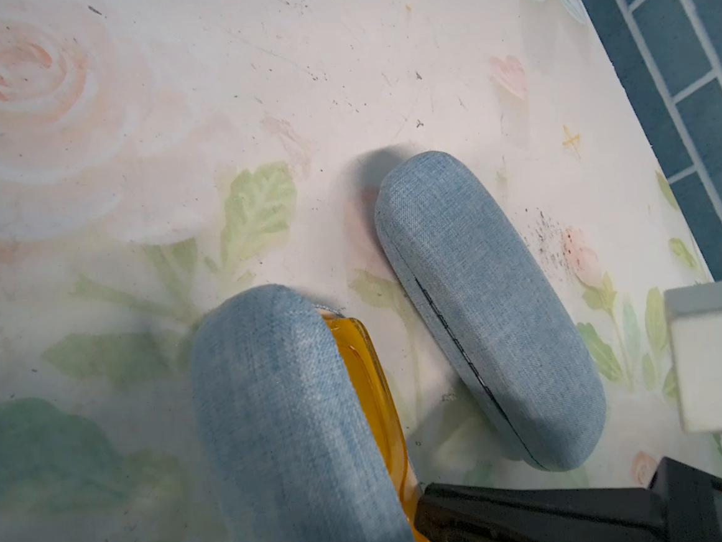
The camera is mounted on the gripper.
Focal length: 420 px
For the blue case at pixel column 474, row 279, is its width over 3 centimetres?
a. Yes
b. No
a.
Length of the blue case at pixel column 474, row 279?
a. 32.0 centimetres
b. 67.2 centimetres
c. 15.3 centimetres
c.
